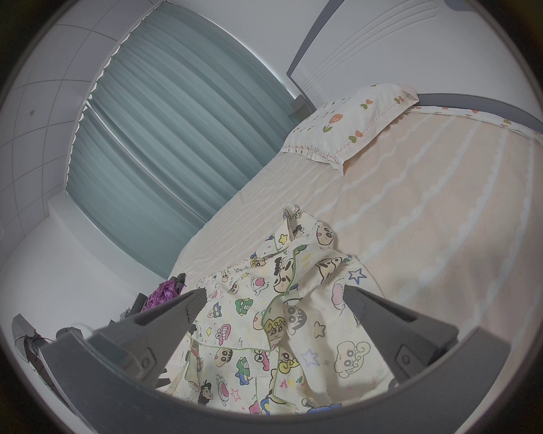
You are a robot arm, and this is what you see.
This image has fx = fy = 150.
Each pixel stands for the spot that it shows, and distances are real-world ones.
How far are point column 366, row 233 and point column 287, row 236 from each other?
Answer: approximately 0.5 feet
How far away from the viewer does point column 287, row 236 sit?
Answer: approximately 1.0 feet
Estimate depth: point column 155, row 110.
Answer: approximately 3.4 feet
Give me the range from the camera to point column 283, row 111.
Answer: approximately 4.2 feet
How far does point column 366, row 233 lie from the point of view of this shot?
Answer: approximately 0.7 feet
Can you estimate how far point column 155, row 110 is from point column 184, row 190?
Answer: approximately 3.1 feet
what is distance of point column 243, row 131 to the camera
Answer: approximately 4.3 feet
